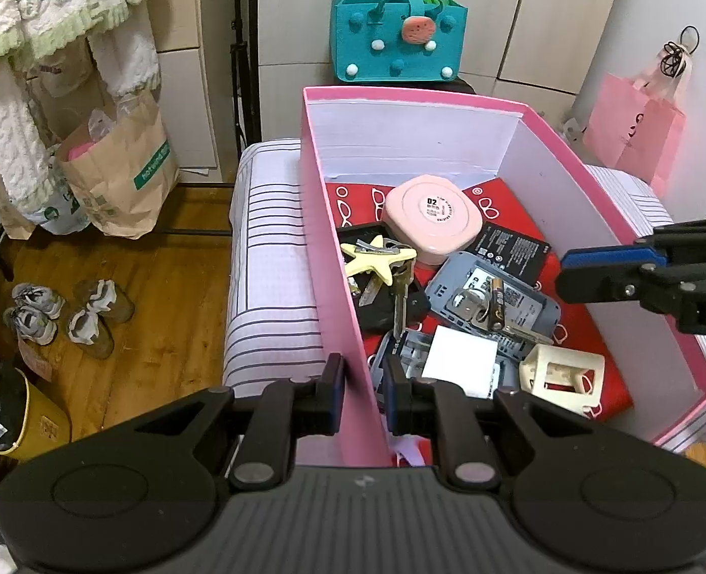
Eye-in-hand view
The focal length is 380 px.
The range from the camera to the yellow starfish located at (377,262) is 26 cm.
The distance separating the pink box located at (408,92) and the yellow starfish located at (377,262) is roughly 14 cm.
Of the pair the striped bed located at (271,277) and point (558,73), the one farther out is point (558,73).
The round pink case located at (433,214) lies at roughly 29 cm from the camera.
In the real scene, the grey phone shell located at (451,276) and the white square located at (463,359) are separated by 8 cm, point to point.
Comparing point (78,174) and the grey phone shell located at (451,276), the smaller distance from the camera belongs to the grey phone shell located at (451,276).
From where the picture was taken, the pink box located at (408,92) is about 27 cm away.
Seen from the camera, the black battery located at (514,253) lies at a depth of 29 cm.
